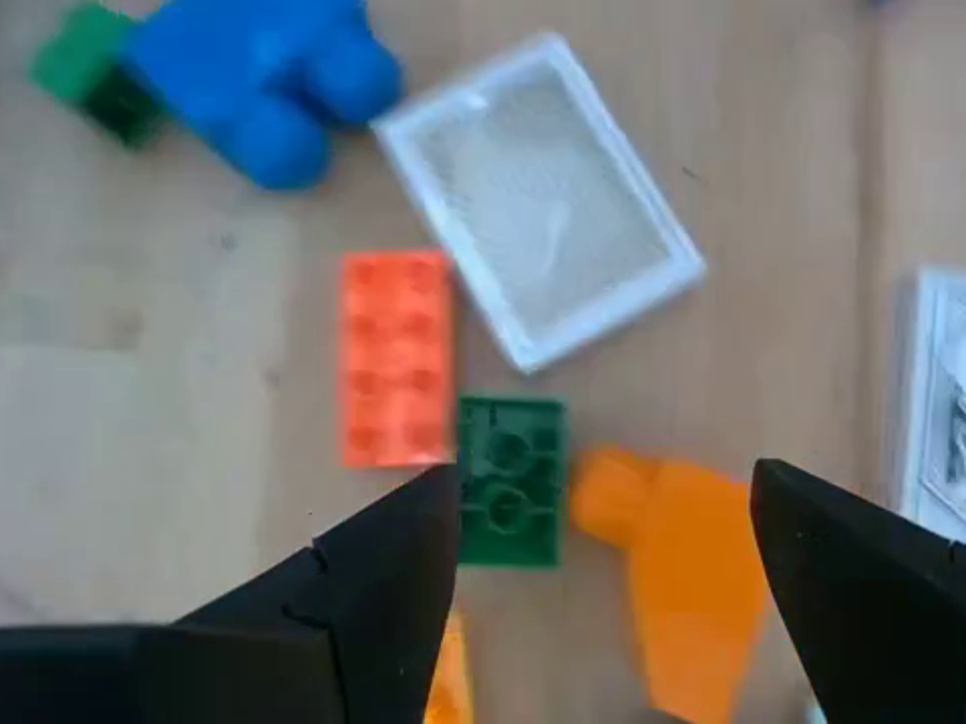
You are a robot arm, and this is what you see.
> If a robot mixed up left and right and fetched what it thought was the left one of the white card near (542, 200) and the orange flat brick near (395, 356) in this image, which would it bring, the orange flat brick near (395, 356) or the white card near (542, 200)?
the white card
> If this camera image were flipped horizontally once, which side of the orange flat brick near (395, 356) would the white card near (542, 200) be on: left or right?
left
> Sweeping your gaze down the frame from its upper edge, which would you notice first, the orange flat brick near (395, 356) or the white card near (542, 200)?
the white card
